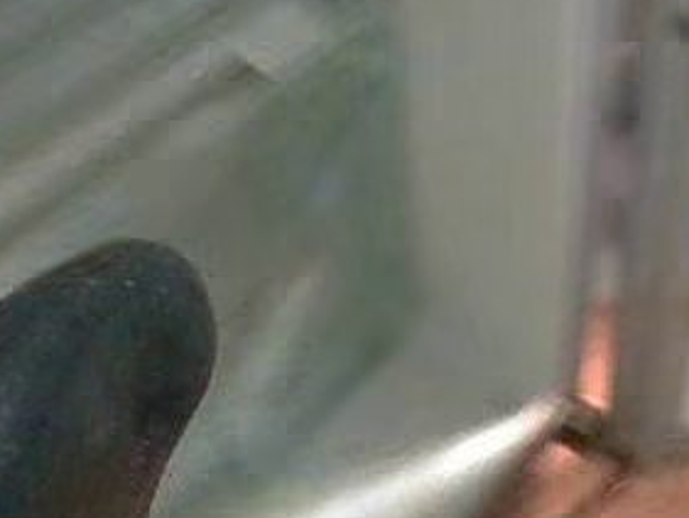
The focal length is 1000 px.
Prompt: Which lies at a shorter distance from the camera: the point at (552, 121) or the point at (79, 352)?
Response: the point at (79, 352)

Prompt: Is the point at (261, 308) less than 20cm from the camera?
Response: nope

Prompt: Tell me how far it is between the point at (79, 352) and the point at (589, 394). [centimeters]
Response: Just about 47.2cm.

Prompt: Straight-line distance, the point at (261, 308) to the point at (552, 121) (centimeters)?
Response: I get 15.6cm.

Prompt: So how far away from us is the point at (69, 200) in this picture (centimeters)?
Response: I'd say 32.9cm.

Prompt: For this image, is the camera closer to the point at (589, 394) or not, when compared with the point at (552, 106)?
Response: nope

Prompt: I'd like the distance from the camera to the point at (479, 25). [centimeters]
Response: That's 37.0cm.

